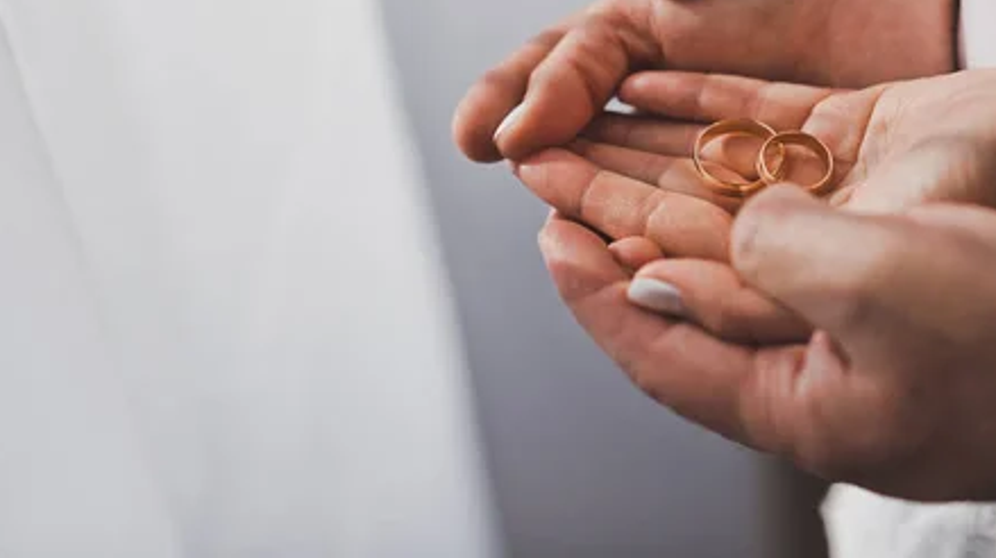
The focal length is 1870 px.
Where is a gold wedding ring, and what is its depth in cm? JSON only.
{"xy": [722, 132], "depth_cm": 55.5}
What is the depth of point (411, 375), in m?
0.678
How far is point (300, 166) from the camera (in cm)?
61.2
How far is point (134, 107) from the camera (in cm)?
54.3
